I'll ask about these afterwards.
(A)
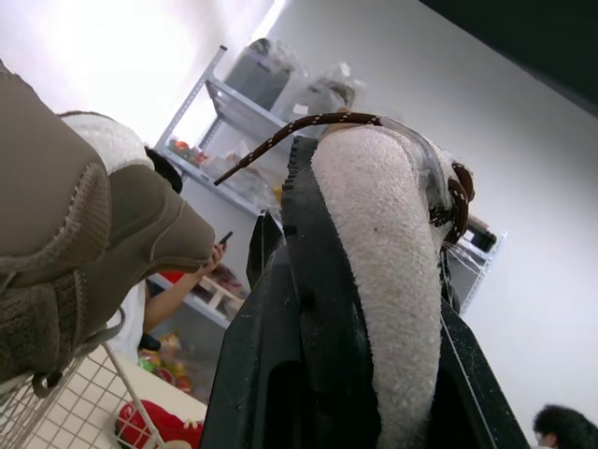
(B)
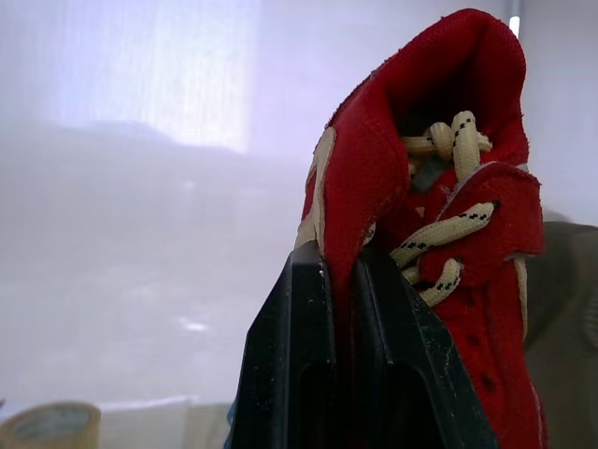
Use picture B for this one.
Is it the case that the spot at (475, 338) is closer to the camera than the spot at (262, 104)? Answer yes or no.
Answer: Yes.
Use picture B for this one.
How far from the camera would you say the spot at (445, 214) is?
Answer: 9.0 centimeters.
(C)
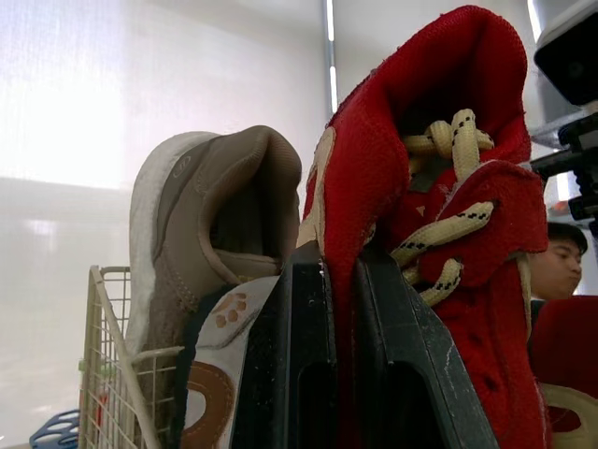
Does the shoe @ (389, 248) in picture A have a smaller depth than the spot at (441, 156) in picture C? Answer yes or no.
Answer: Yes.
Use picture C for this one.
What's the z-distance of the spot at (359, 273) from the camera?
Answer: 7.5 centimeters.
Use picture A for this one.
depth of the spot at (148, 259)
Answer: 20.2 centimeters.
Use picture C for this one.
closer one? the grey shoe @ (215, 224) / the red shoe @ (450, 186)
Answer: The red shoe.
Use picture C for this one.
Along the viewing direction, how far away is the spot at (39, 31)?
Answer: 72.7 centimeters.
